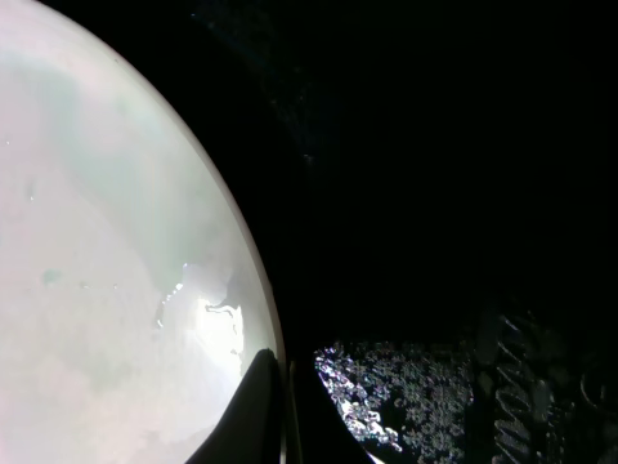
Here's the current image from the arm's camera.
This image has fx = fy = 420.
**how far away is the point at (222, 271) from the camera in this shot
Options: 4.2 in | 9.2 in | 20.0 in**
4.2 in

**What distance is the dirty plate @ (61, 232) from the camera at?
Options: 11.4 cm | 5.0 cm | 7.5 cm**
11.4 cm

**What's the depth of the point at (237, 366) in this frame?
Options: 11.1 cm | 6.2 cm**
11.1 cm

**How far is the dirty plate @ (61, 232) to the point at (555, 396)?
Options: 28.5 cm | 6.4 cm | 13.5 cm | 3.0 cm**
13.5 cm

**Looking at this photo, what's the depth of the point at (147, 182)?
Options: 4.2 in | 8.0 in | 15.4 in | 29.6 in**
4.2 in

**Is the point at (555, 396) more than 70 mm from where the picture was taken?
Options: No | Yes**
Yes

